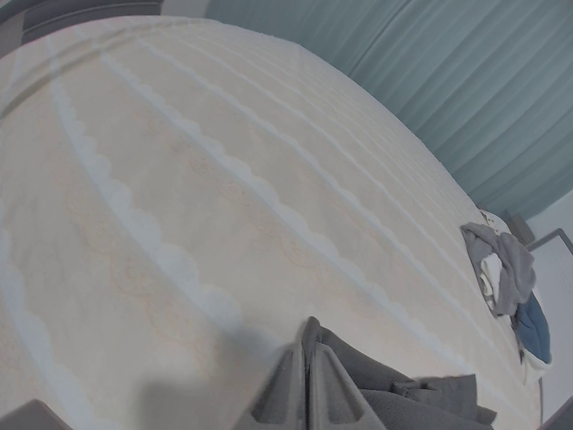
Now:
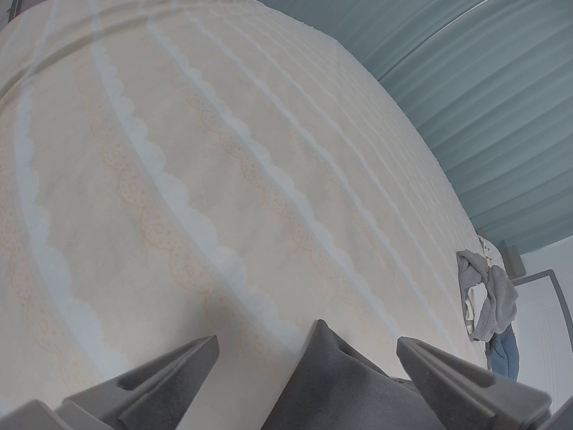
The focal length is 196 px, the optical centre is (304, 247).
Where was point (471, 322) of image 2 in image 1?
[491, 296]
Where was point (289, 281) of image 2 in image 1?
[253, 274]
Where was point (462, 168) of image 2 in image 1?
[450, 145]
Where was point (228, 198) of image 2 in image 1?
[174, 193]
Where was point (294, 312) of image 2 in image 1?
[263, 311]
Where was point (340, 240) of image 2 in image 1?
[316, 223]
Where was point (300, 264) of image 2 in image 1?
[266, 253]
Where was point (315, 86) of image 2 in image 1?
[276, 83]
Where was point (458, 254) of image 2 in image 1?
[462, 228]
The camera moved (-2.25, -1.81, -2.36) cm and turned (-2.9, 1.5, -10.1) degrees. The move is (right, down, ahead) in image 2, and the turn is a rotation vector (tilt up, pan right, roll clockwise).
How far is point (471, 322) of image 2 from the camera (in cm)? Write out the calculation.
Match in image 1: (491, 296)
Lens distortion: too large to triangulate
Depth ≈ 33.2 cm
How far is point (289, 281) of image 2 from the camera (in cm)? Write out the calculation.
Match in image 1: (253, 274)
Lens distortion: small
Without the rotation = (253, 274) rotated by (2.9, -1.5, 10.1) degrees = (245, 254)
Parallax in x = 245 - 289 = -44 px
Pixels from centre = 245 - 304 = -59 px
Depth = (focal length × move right - pixels from centre × move ahead) / parallax = (196 × (-2.25) - (-59) × (-2.36)) / (-44) = (-441 - 139.24) / (-44) = -580.24 / (-44) = 13.2 cm
